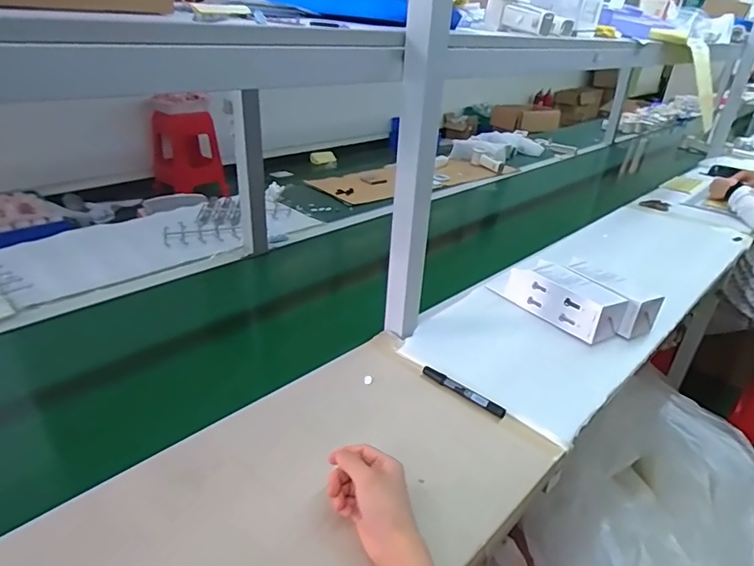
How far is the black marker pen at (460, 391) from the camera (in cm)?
69.7
